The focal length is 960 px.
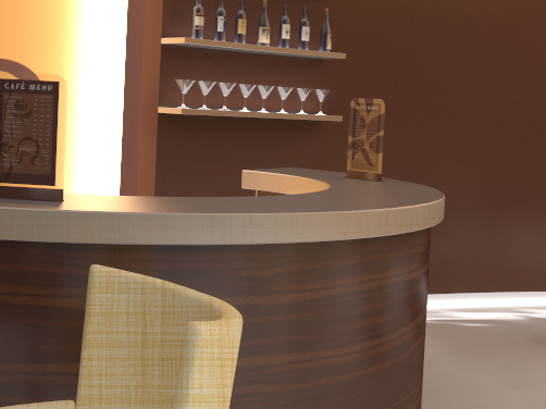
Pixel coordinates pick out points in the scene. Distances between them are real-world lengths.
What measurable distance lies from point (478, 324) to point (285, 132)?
75.1 inches

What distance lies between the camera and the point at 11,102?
3.20 meters

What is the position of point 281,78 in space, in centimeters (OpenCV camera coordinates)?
(6, -85, 648)

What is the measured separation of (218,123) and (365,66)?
49.5 inches

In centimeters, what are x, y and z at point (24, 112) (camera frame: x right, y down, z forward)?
(-81, -30, 320)

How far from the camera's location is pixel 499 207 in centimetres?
739

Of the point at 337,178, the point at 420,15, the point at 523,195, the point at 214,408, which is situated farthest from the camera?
the point at 523,195

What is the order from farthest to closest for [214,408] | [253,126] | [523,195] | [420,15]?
1. [523,195]
2. [420,15]
3. [253,126]
4. [214,408]

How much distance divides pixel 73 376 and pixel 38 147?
0.75m

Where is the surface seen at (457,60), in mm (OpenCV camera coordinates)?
(1383, -1081, 7127)

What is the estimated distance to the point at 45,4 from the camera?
6161 mm

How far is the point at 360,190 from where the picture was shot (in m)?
4.19

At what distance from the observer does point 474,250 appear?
7.36 meters

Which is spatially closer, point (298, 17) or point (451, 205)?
point (298, 17)

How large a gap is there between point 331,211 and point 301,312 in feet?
1.18

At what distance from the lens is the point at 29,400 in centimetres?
308

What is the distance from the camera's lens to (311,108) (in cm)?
664

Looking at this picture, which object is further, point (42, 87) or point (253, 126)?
point (253, 126)

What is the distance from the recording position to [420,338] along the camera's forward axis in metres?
4.02

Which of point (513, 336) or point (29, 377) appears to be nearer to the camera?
point (29, 377)

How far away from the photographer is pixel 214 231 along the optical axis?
10.1 ft

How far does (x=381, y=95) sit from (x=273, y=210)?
12.6 ft

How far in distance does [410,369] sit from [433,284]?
3.43 m
